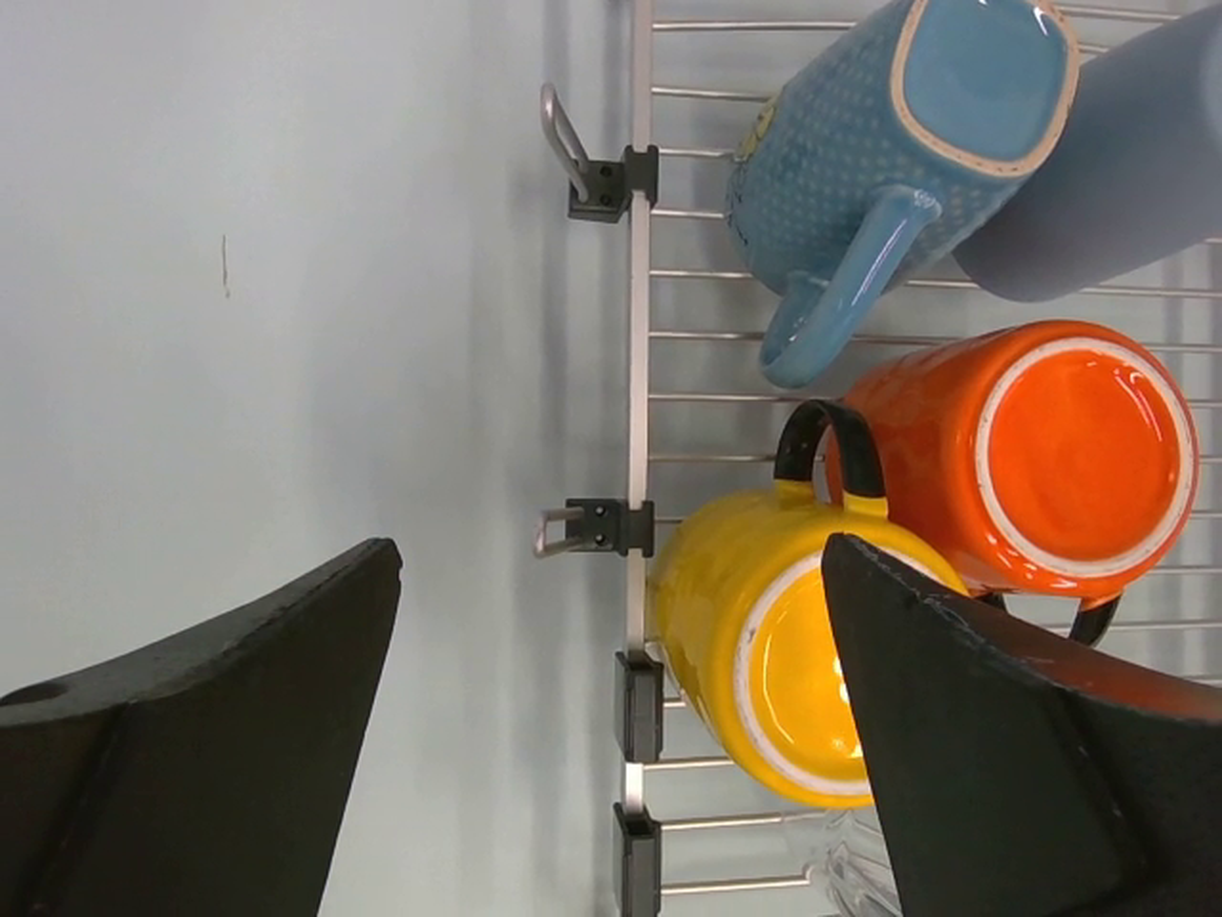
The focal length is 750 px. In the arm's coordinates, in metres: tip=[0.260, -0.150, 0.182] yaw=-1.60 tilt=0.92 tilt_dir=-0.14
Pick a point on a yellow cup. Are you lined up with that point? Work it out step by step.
Yellow cup: pixel (739, 625)
Spot straight below the gripper: (567, 526)
Gap right in the picture ≈ 0.041 m
Gap up in the picture ≈ -0.024 m
Picture right, in the arm's axes = (cos(yaw), sin(yaw)) = (cos(-1.60), sin(-1.60)) = (-0.029, -1.000)
Picture up, in the arm's axes = (-sin(yaw), cos(yaw)) = (1.000, -0.029)
Move = gap right × picture right + gap up × picture up = 0.041 × (-0.029, -1.000) + (-0.024) × (1.000, -0.029) = (-0.025, -0.040) m
Goal = tip + move = (0.260, -0.150) + (-0.025, -0.040) = (0.235, -0.190) m
Distance to move = √((-0.025)² + (-0.040)²) = 0.047 m
Lined up (within 0.02 m)? 0.047 ≥ 0.02, so no
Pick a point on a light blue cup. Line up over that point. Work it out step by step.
Light blue cup: pixel (919, 123)
Spot straight below the gripper: (567, 526)
Gap right in the picture ≈ 0.082 m
Gap up in the picture ≈ 0.104 m
Picture right, in the arm's axes = (cos(yaw), sin(yaw)) = (cos(-1.60), sin(-1.60)) = (-0.029, -1.000)
Picture up, in the arm's axes = (-sin(yaw), cos(yaw)) = (1.000, -0.029)
Move = gap right × picture right + gap up × picture up = 0.082 × (-0.029, -1.000) + 0.104 × (1.000, -0.029) = (0.102, -0.085) m
Goal = tip + move = (0.260, -0.150) + (0.102, -0.085) = (0.362, -0.235) m
Distance to move = √(0.102² + (-0.085)²) = 0.133 m
Already lined up (within 0.02 m)? 0.133 ≥ 0.02, so no
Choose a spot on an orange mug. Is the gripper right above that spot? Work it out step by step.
Orange mug: pixel (1037, 444)
Spot straight below the gripper: (567, 526)
Gap right in the picture ≈ 0.131 m
Gap up in the picture ≈ 0.025 m
Picture right, in the arm's axes = (cos(yaw), sin(yaw)) = (cos(-1.60), sin(-1.60)) = (-0.029, -1.000)
Picture up, in the arm's axes = (-sin(yaw), cos(yaw)) = (1.000, -0.029)
Move = gap right × picture right + gap up × picture up = 0.131 × (-0.029, -1.000) + 0.025 × (1.000, -0.029) = (0.021, -0.132) m
Goal = tip + move = (0.260, -0.150) + (0.021, -0.132) = (0.281, -0.282) m
Distance to move = √(0.021² + (-0.132)²) = 0.134 m
Lined up (within 0.02 m)? 0.134 ≥ 0.02, so no
